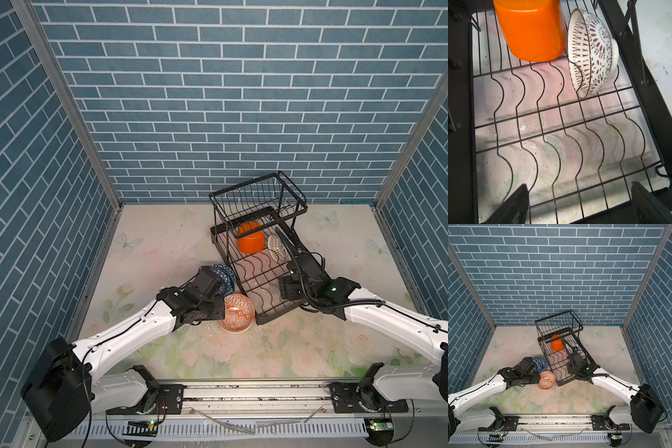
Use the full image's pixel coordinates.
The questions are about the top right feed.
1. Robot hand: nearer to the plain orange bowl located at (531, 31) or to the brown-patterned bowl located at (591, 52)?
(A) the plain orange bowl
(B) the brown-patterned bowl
B
